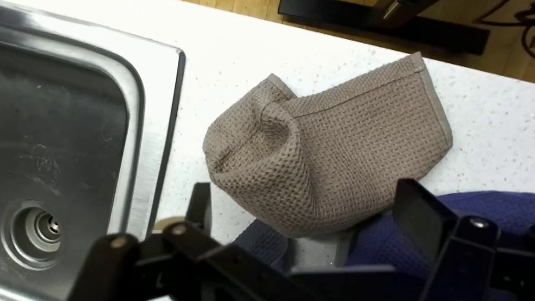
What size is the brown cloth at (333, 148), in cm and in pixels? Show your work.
Physical size ≈ 20.5 cm
Edges: (208, 167), (450, 131)
Size in the image = √((450 − 208)² + (167 − 131)²) = 245 px
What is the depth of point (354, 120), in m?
0.301
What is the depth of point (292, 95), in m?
0.305
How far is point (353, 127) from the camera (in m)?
0.300
